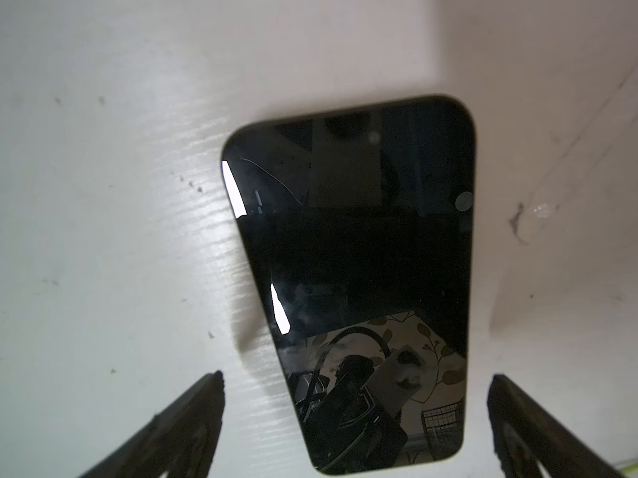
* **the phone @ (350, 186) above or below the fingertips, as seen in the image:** above
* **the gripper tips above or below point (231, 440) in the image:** above
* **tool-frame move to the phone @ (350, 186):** left 0.2 cm / up 6.5 cm / forward 1.5 cm
